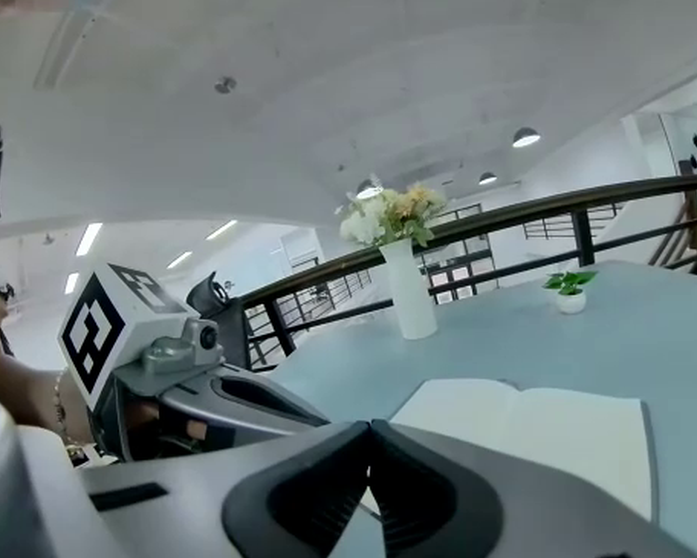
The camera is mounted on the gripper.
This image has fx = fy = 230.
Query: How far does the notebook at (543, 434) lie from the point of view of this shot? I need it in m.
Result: 0.151
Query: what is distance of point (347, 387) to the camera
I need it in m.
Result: 0.414
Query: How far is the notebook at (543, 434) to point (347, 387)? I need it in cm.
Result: 33.4
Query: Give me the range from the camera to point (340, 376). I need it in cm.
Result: 46.8
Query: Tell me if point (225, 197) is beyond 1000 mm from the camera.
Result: yes
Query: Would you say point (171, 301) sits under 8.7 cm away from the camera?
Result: no
